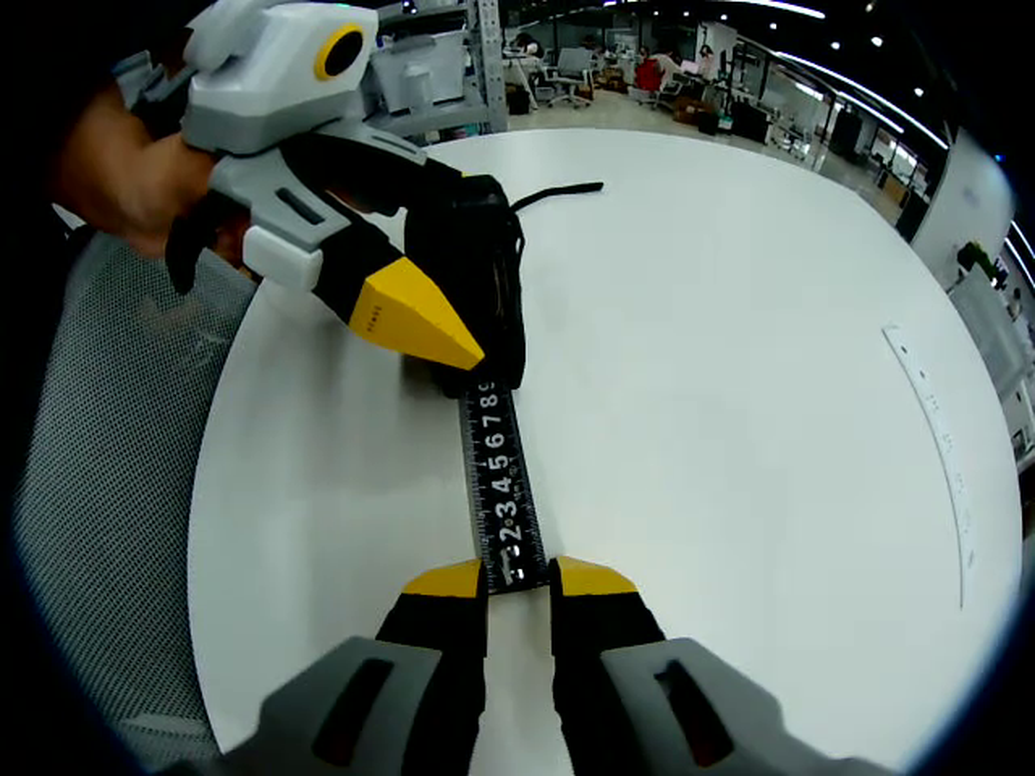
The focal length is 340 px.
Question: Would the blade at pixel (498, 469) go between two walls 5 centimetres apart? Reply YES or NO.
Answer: YES.

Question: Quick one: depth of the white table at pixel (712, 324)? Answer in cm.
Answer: 18.3 centimetres.

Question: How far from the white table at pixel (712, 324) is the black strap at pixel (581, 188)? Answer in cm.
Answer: They're about 17.8 centimetres apart.

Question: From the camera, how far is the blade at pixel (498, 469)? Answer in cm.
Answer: Close to 13.4 centimetres.

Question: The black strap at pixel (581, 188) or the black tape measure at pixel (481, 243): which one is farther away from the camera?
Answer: The black strap is more distant.

